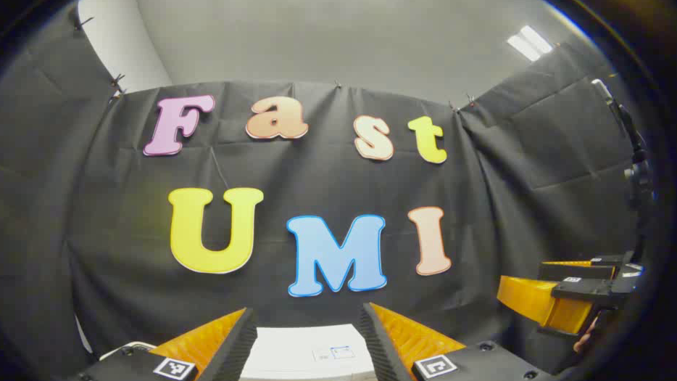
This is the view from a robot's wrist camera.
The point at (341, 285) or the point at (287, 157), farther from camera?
The point at (287, 157).
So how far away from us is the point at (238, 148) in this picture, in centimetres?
83.6 centimeters.
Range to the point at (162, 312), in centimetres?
48.9 centimeters.
